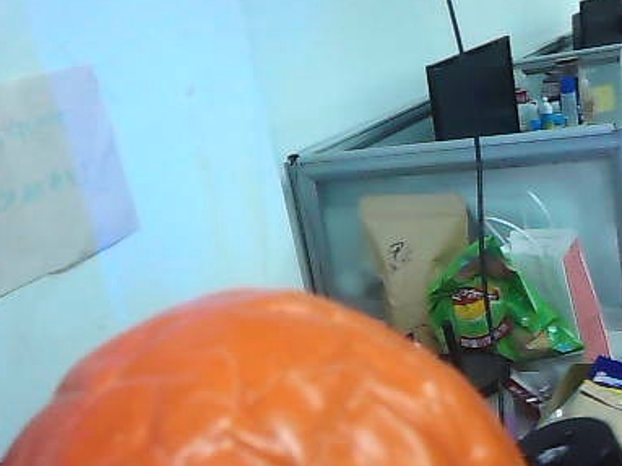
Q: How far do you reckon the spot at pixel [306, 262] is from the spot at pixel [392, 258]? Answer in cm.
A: Looks like 22.6 cm.
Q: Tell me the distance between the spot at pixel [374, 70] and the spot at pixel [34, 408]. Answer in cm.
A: Just about 117.6 cm.
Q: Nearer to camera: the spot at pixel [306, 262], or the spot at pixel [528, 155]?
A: The spot at pixel [528, 155] is the nearer one.
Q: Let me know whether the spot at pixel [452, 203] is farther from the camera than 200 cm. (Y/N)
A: N.
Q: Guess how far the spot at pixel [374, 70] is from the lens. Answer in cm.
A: Around 173.2 cm.
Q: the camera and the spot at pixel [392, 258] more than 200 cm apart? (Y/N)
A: N.
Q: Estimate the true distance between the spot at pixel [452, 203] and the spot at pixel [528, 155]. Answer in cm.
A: Around 14.4 cm.
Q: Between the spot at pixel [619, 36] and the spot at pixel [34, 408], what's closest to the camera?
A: The closer one is the spot at pixel [34, 408].
